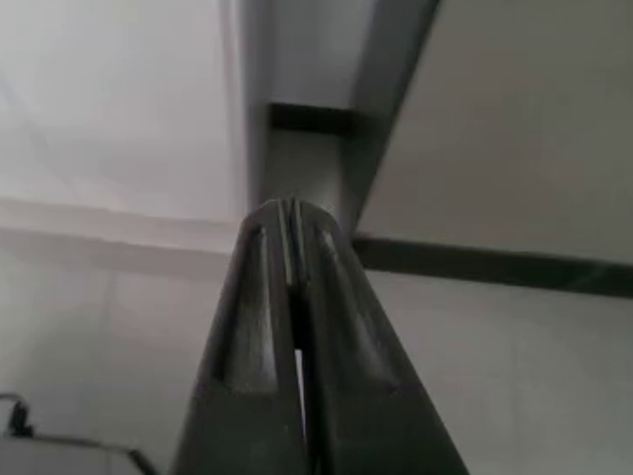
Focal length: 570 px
| further back: the point at (196, 286) or the white cabinet seen at (80, 59) | the point at (196, 286) |
| further back: the point at (52, 91) or the point at (158, 361) | the point at (158, 361) |
| further back: the point at (162, 377) or the point at (71, 91) | the point at (162, 377) |
| further back: the point at (92, 347) or the point at (127, 61) | the point at (92, 347) |
